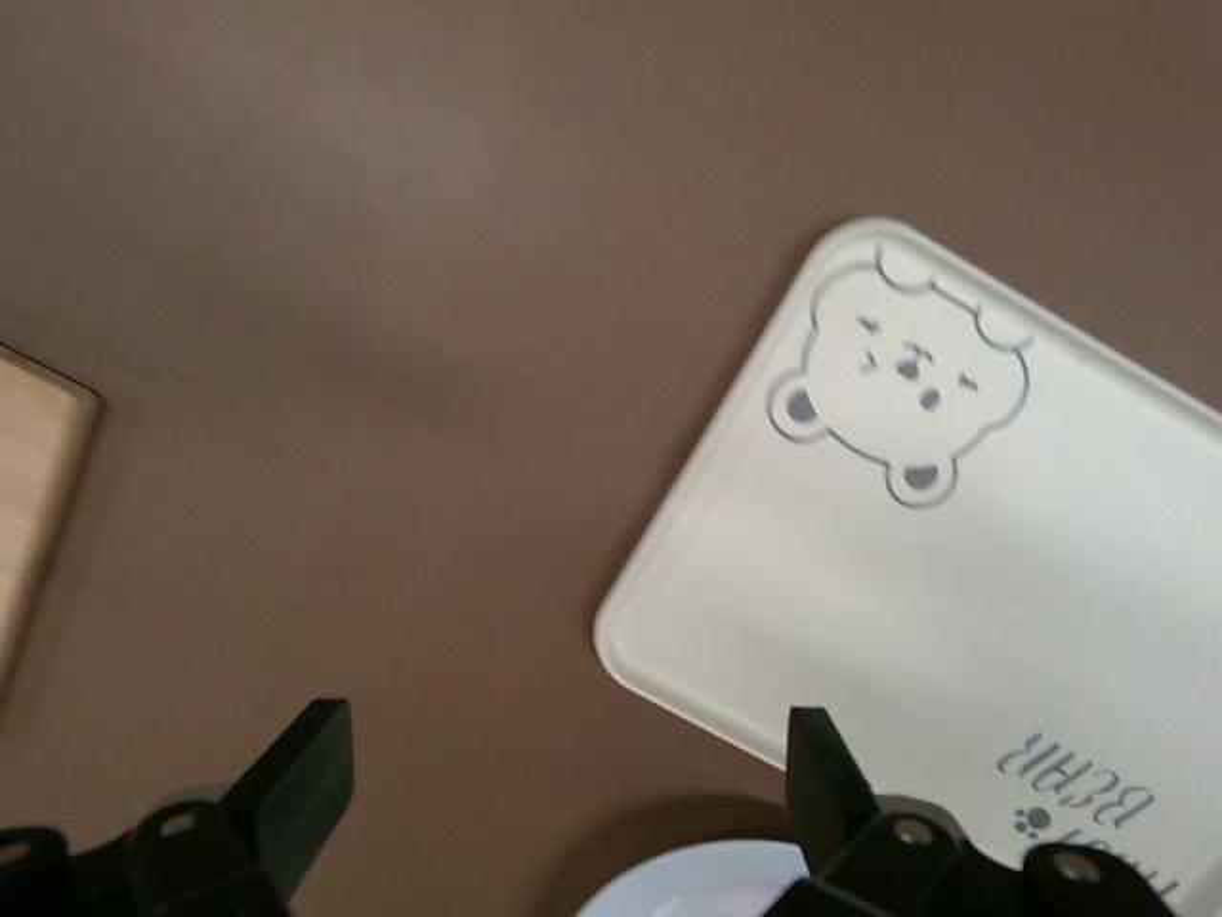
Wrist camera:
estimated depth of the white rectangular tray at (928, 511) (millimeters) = 372
